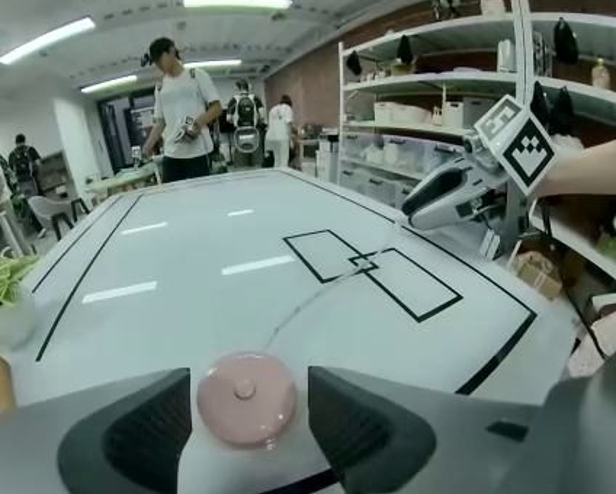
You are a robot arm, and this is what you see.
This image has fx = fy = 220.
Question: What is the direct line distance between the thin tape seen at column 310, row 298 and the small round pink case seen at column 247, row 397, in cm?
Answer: They're about 10.7 centimetres apart.

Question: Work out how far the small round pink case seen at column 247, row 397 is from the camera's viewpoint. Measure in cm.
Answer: I'd say 7.9 centimetres.

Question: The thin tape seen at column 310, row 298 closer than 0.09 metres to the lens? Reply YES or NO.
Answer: NO

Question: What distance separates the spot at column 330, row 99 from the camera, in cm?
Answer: The depth is 371.6 centimetres.

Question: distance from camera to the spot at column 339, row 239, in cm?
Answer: It's about 28.0 centimetres away.

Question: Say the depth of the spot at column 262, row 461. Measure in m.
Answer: About 0.074 metres.

